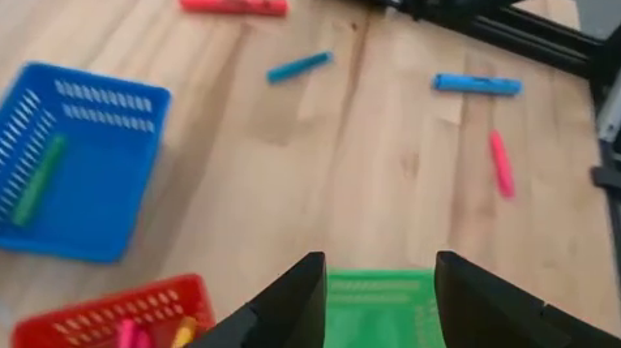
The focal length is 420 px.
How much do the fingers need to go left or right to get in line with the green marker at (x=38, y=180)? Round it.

Relative to the jaws, the side-to-side position of the green marker at (x=38, y=180) is 26 centimetres left.

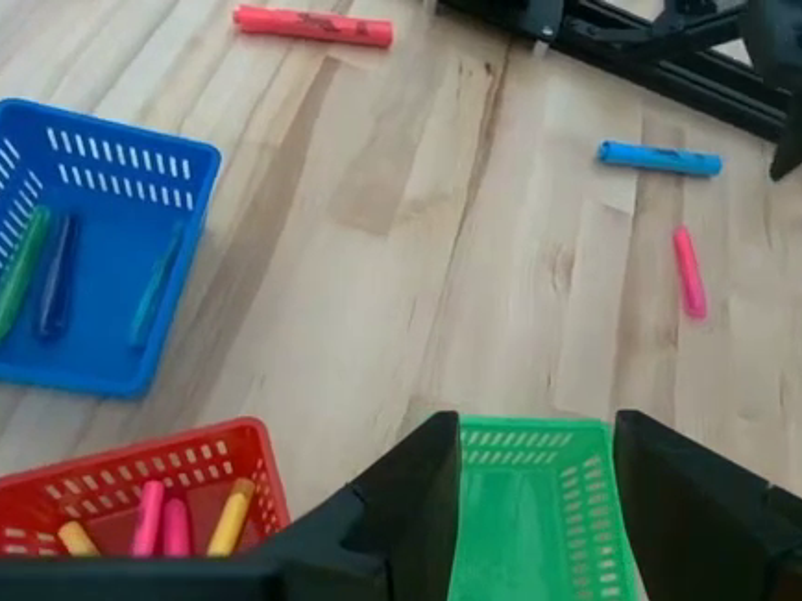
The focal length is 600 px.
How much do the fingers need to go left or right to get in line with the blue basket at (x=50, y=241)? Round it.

Relative to the jaws, the side-to-side position of the blue basket at (x=50, y=241) is 27 centimetres left.

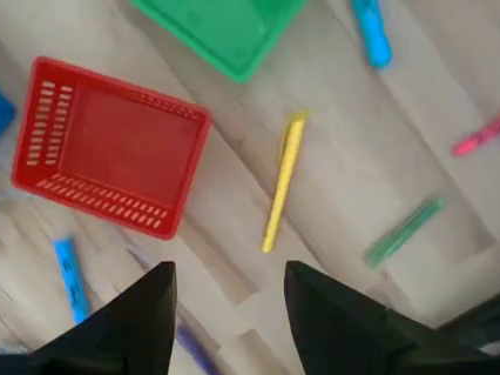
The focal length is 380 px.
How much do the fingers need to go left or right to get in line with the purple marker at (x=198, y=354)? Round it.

Relative to the jaws, the side-to-side position of the purple marker at (x=198, y=354) is 1 centimetre left.

